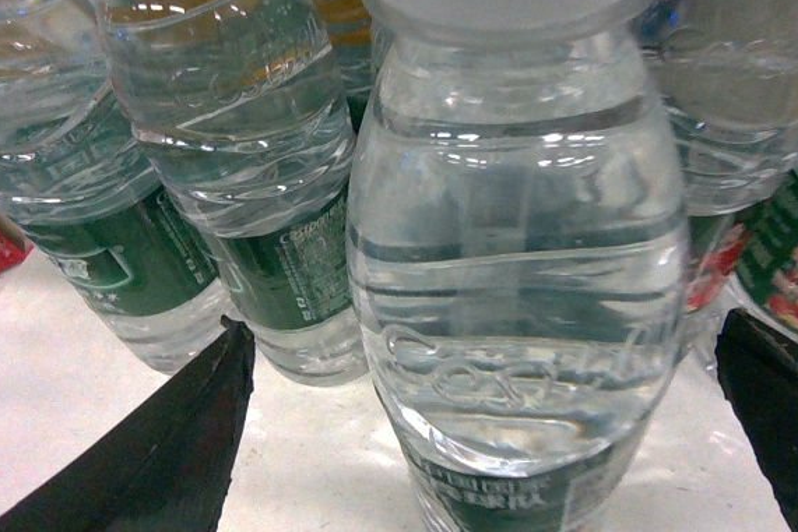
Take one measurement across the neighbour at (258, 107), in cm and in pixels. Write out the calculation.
Real span ~ 5.7 cm
Endpoints: (145, 152), (339, 75)
Span in pixels = sqrt((339 - 145)**2 + (152 - 75)**2) = 209 px
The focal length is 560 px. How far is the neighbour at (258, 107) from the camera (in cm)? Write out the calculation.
Depth = focal length * real span / span in pixels = 560 * 5.7 / 209 = 15.3 cm
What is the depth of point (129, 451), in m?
0.07
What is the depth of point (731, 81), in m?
0.13
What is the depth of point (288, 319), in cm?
20.3
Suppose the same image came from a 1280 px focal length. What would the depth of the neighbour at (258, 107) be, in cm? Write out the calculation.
Depth = focal length * real span / span in pixels = 1280 * 5.7 / 209 = 34.9 cm
